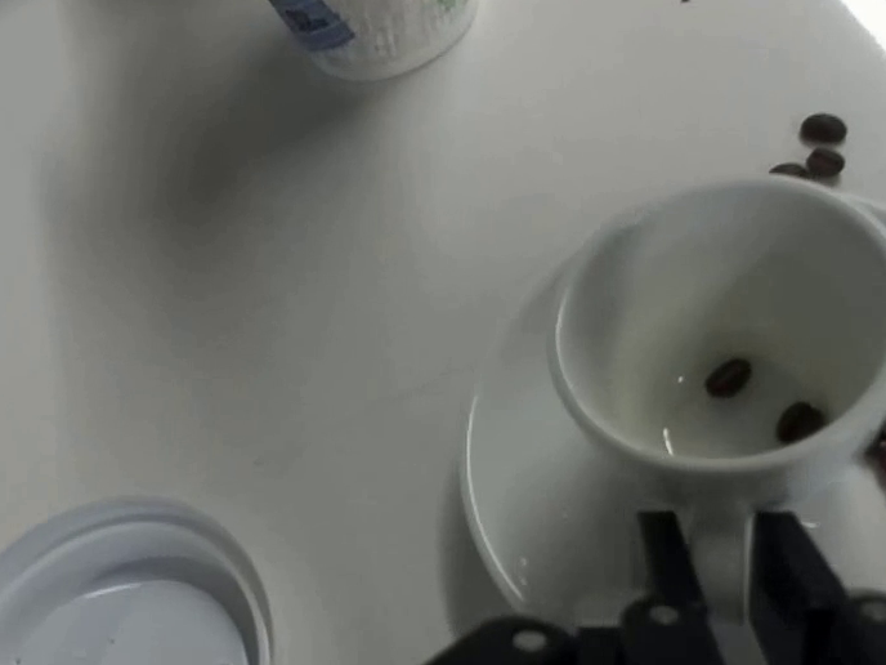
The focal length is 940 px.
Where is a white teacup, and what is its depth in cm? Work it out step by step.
Location: (751, 272)
Opposite edges: (646, 208), (840, 473)
Apparent span = sqrt((840 - 646)^2 + (473 - 208)^2) = 328 px
True span ≈ 6.0 cm
Depth = focal length * true span / apparent span = 940 * 6.0 / 328 = 17.2 cm
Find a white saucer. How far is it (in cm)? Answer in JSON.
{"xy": [550, 504], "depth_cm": 20.8}
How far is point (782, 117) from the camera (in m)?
0.253
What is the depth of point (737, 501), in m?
0.163
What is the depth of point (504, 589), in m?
0.197
